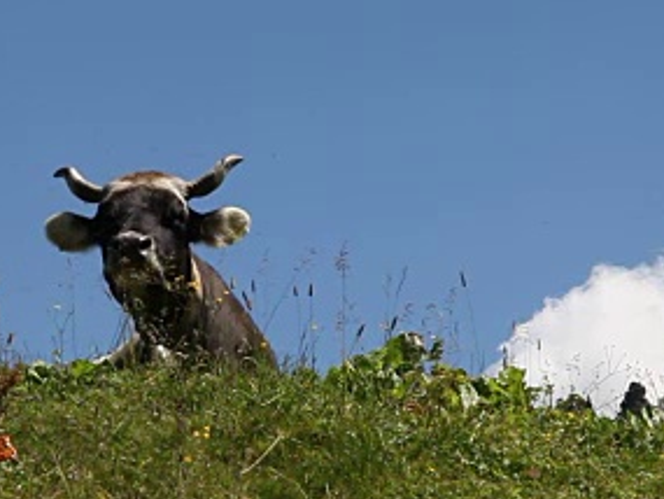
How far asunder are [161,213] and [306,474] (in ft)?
17.8

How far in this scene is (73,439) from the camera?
10.9 meters

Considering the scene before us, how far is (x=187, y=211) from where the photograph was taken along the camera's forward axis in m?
16.0

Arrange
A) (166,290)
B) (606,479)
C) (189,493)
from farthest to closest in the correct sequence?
(166,290) → (606,479) → (189,493)

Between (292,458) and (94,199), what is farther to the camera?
(94,199)

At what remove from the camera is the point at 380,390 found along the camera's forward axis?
13.1 meters

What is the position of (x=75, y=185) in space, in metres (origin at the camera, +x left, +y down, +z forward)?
(2.67, -0.67, 16.48)

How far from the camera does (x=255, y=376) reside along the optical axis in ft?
42.8

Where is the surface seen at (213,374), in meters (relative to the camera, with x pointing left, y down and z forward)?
(0.99, 1.04, 13.32)

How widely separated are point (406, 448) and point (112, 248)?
4.50 metres

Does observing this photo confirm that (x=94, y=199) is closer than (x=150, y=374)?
No

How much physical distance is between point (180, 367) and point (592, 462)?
12.0 feet

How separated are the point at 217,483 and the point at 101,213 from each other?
6126mm

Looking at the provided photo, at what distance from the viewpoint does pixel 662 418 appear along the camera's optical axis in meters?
14.3

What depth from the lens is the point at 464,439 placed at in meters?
11.9

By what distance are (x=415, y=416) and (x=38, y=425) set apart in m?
3.00

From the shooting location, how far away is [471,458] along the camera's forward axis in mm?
11717

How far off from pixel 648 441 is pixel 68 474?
547cm

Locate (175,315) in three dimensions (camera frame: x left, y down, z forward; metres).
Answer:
(1.53, 0.65, 15.53)

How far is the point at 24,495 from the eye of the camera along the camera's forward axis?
960 cm

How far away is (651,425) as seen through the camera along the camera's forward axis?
14.0 meters

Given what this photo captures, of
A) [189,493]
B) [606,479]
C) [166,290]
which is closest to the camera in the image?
[189,493]

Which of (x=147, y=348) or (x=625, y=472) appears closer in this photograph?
(x=625, y=472)
